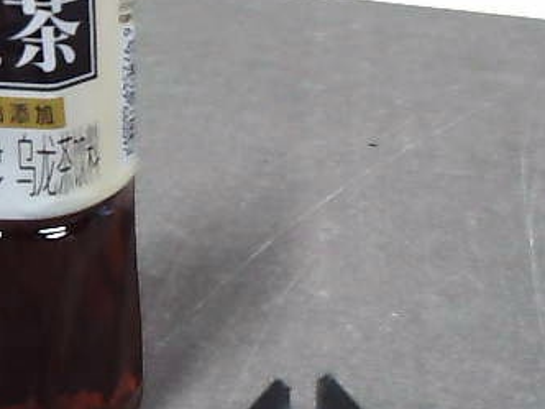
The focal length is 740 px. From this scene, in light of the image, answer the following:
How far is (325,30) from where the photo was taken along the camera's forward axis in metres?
0.62

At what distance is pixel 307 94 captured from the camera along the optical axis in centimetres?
50.3

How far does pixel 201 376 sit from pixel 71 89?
0.468 feet

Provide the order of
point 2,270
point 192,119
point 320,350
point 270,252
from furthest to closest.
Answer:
1. point 192,119
2. point 270,252
3. point 320,350
4. point 2,270

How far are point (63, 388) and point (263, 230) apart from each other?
161 millimetres

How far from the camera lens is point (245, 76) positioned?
519 mm

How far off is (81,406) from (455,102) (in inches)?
14.66

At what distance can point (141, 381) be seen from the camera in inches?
10.09

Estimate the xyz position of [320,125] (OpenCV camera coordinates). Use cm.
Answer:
(3.1, -5.0, 46.6)

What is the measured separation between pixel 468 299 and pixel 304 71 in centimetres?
25.5

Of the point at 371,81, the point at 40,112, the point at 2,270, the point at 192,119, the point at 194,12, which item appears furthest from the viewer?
the point at 194,12

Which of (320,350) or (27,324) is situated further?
(320,350)

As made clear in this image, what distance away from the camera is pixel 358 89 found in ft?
1.71

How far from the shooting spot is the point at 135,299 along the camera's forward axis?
228 mm

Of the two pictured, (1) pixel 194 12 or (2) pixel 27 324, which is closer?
(2) pixel 27 324

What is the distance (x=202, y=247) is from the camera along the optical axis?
1.136ft

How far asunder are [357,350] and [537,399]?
73 mm

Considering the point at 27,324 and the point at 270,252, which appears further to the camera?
the point at 270,252

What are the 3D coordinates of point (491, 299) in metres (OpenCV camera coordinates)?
(0.100, 0.044, 0.335)

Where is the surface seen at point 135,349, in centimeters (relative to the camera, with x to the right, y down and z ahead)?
(-4.4, 4.6, 23.7)

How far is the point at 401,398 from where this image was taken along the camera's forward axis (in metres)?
0.28

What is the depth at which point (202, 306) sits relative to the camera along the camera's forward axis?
12.26 inches

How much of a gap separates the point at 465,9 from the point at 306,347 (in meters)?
0.49
